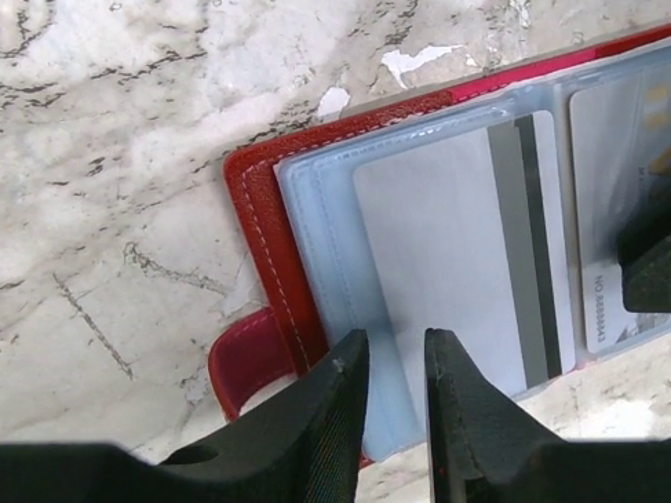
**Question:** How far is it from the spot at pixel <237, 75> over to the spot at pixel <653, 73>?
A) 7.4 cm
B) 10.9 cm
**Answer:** B

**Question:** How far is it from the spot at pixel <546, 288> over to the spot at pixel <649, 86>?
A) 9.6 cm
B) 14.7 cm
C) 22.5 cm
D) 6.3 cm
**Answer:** D

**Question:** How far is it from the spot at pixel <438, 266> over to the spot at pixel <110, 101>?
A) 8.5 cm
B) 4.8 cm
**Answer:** A

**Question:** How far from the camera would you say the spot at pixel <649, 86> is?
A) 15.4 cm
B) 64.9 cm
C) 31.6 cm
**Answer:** A

